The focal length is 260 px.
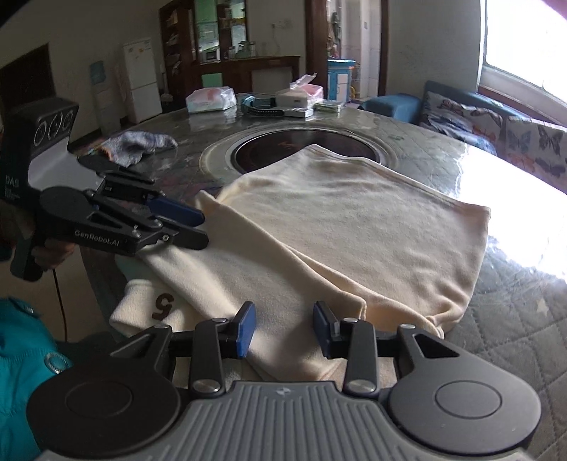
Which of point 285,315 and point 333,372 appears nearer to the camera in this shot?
point 333,372

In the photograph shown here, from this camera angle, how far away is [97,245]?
0.151m

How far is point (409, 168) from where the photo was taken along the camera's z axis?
35.4 centimetres

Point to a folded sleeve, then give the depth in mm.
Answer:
[255,262], 176 mm

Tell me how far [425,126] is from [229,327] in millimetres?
1823

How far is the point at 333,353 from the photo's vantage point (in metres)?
0.091

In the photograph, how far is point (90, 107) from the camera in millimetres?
2986

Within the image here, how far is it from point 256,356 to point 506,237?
1.001 feet

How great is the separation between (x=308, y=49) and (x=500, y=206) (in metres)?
2.610

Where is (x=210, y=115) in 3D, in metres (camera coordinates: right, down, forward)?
(-0.196, -0.350, 0.628)

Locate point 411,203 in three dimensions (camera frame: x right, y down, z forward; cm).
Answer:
(14.4, -4.8, 27.0)

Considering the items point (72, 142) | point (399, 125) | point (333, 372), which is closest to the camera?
point (333, 372)

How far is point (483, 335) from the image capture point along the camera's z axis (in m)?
0.149

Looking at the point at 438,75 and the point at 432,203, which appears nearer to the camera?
the point at 432,203

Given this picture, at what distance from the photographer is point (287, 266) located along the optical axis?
0.168 metres

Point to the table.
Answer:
[514,319]

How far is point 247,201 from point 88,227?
17.0 cm

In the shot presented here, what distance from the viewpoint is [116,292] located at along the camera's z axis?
20.0 centimetres

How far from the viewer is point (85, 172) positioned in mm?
179
